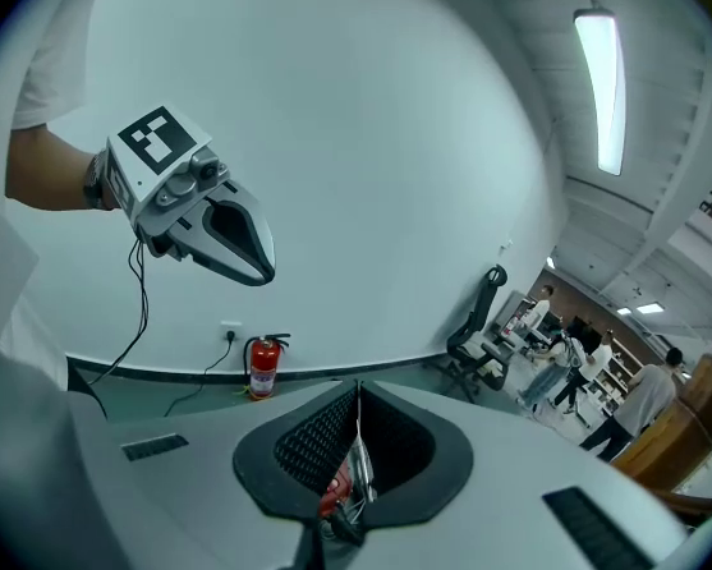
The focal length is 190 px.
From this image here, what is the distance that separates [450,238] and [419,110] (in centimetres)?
67.0

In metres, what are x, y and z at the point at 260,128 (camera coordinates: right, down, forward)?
(-0.289, -0.469, 0.452)

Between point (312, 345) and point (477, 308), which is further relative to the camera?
point (477, 308)

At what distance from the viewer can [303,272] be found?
30.34 inches

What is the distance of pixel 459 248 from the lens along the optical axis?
3.606 ft

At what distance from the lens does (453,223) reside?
0.96 m

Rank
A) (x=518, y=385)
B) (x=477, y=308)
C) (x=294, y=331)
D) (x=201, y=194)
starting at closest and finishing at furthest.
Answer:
(x=201, y=194)
(x=294, y=331)
(x=477, y=308)
(x=518, y=385)

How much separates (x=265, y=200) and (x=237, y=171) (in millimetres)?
126

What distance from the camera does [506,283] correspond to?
1.74 metres

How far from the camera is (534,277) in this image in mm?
2220

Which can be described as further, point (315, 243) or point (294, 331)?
point (294, 331)

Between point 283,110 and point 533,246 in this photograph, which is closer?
point 283,110

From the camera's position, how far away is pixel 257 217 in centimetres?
18.9

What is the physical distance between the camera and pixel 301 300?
833 millimetres

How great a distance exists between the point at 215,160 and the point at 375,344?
124.3 centimetres

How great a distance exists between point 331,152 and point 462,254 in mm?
983

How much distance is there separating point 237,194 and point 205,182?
0.04 meters

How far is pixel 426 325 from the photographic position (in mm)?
1395

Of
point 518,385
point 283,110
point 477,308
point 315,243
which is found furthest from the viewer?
point 518,385

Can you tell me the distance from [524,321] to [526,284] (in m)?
2.40

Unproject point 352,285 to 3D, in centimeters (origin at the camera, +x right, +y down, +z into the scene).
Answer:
(-1.8, 0.3, 90.7)

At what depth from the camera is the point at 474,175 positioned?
852mm

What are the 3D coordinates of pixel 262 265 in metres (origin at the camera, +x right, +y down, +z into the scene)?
(-0.093, -0.020, 0.182)
